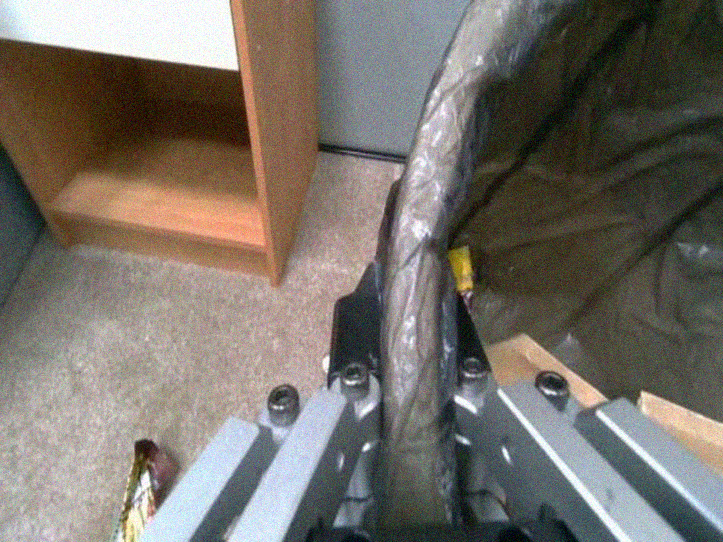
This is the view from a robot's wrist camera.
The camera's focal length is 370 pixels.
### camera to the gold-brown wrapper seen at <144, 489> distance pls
approx. 44.2 cm

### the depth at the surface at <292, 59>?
approx. 56.3 cm

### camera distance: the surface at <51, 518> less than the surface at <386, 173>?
yes

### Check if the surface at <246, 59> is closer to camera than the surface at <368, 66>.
yes

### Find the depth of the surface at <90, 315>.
approx. 58.0 cm

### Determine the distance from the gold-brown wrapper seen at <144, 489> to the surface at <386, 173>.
approx. 60.8 cm

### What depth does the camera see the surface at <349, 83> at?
approx. 73.5 cm

